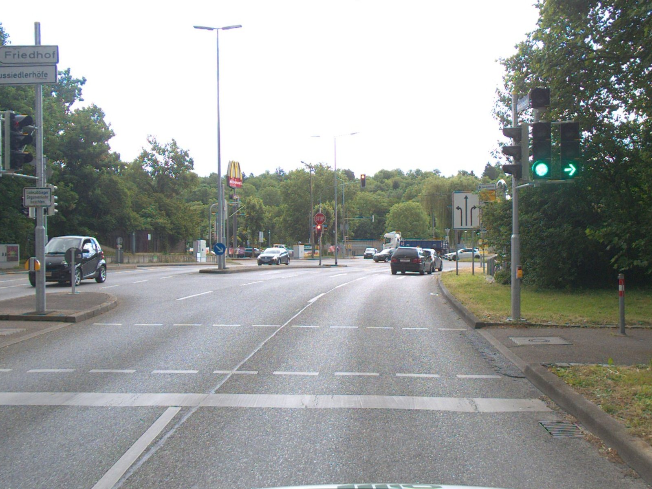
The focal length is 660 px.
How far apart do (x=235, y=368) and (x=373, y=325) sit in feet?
14.9

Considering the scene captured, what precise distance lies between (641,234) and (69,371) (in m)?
17.2

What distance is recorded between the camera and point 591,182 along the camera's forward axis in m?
18.5

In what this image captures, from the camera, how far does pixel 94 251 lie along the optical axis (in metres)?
22.4

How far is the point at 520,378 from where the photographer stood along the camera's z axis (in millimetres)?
7435

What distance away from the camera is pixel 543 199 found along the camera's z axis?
20768 millimetres

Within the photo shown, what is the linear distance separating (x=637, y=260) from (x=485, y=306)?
5419mm

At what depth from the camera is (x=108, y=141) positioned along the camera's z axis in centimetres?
5212

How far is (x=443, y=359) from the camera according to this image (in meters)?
8.67

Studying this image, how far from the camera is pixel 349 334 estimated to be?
10.8 metres

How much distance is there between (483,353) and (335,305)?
6.82 metres

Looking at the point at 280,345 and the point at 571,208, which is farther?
the point at 571,208

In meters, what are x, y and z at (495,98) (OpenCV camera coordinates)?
(5.31, -4.35, 20.39)

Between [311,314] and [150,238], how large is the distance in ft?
131

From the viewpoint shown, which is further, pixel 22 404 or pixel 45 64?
pixel 45 64

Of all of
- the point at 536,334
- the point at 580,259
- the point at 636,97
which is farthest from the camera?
the point at 636,97

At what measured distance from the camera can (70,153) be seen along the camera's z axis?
46842 millimetres

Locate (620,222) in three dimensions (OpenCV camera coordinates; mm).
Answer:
(9160, -646, 20075)

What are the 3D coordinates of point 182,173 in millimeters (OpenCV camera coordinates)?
(-12905, -6092, 60012)

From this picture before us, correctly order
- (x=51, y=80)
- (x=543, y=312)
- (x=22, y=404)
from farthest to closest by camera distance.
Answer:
(x=543, y=312) > (x=51, y=80) > (x=22, y=404)

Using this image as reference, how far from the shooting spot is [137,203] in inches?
2063

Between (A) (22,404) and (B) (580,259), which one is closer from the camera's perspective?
(A) (22,404)

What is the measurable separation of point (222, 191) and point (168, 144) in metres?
28.5
